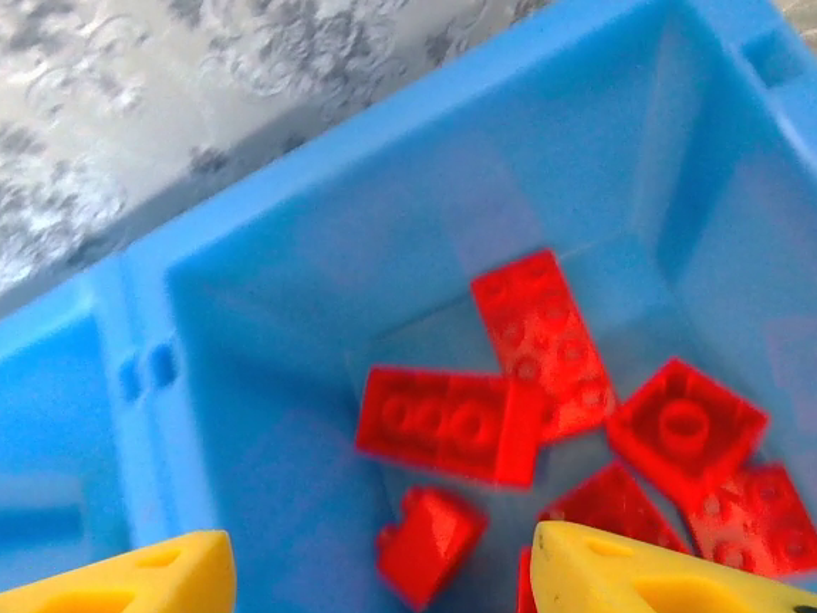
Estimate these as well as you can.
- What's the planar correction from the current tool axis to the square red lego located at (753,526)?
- 11.2 centimetres to the right and 4.8 centimetres down
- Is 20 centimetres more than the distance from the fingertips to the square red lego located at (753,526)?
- yes
